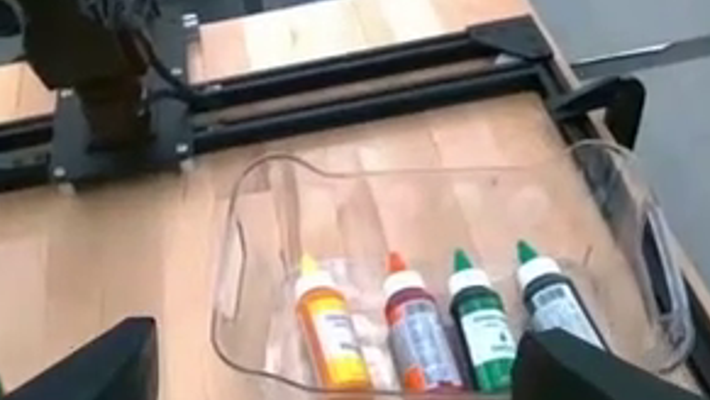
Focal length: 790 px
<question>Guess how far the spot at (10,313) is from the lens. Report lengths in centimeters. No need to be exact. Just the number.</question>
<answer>58</answer>
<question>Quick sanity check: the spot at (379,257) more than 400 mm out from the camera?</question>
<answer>yep</answer>
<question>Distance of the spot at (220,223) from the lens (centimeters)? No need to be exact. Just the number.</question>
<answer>63</answer>
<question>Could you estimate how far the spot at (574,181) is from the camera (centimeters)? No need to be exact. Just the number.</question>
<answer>63</answer>
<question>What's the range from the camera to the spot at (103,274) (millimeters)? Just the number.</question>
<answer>603</answer>
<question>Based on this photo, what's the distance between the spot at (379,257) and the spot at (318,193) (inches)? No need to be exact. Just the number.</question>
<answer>3</answer>
